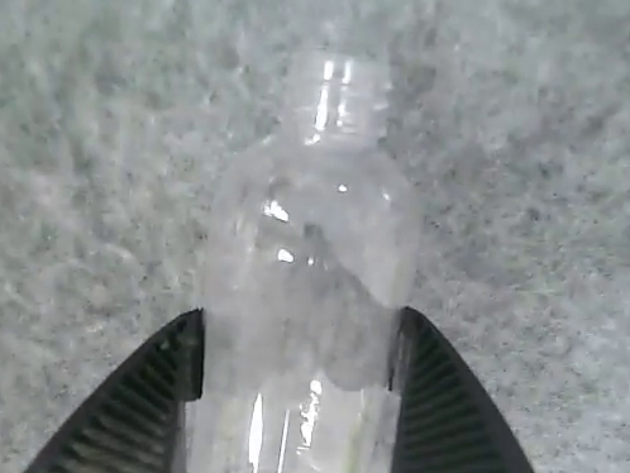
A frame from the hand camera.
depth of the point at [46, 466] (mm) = 82
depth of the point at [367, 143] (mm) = 120
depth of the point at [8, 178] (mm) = 127
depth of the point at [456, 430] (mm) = 96
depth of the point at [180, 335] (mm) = 118
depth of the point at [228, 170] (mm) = 126
